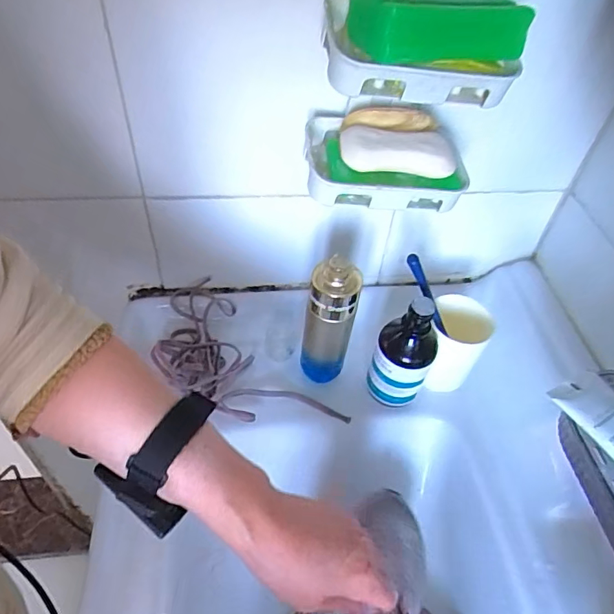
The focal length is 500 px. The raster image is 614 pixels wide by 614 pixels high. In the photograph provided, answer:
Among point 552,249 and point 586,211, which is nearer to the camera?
point 586,211

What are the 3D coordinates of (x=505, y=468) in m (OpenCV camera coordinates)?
(0.192, 0.156, 0.482)

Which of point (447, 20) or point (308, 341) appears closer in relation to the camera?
point (447, 20)

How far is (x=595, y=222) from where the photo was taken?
0.492 meters

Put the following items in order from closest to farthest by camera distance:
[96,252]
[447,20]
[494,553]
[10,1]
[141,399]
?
[447,20]
[141,399]
[10,1]
[494,553]
[96,252]

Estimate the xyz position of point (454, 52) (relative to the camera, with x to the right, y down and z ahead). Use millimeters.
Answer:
(90, -155, 304)

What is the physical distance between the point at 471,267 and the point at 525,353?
116 millimetres

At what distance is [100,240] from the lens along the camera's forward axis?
1.673ft

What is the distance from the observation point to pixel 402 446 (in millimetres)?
509

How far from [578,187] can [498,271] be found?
12.5cm

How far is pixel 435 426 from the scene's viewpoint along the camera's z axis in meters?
0.516

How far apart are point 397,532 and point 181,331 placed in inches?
11.93

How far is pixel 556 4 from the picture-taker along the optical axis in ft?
1.200

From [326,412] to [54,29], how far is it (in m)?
0.409

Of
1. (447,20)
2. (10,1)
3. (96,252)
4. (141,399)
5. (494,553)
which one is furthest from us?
(96,252)

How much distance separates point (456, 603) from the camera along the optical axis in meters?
0.460

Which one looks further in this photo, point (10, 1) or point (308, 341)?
point (308, 341)

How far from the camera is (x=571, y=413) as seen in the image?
360 millimetres

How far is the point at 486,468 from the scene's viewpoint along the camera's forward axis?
486 mm

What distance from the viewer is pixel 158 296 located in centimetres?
55.8

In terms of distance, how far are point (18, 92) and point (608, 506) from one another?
0.558 metres

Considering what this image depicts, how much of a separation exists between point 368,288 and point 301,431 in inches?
7.40

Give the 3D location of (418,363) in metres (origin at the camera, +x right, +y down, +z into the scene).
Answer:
(0.103, 0.052, 0.461)
